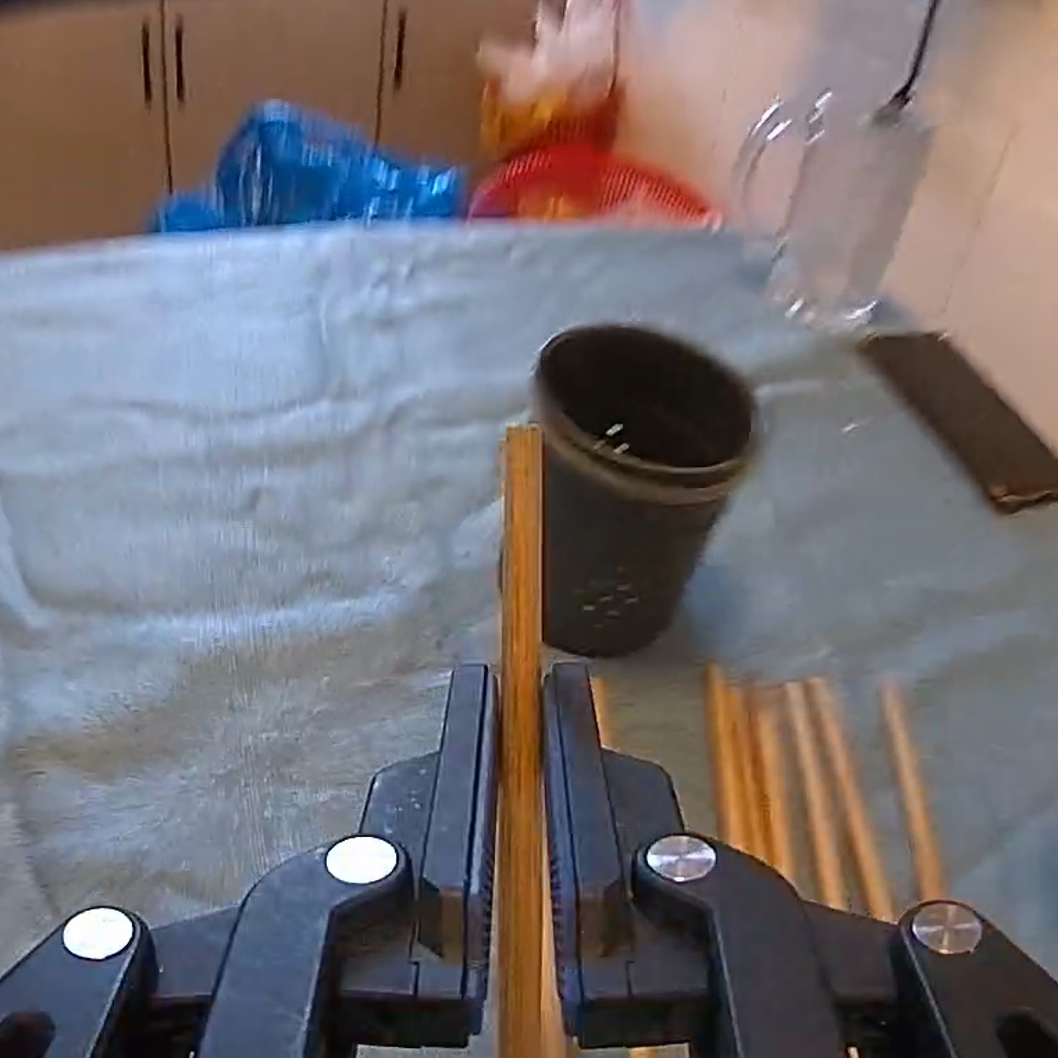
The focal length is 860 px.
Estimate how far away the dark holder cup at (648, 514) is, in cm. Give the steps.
True span ≈ 11.7 cm
Endpoints: (641, 328), (654, 639)
Apparent span = √((654 - 641)² + (639 - 328)²) = 311 px
Depth = focal length × true span / apparent span = 860 × 11.7 / 311 = 32.4 cm
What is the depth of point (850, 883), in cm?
25.4
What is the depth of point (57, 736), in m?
0.254
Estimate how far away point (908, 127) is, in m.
0.495
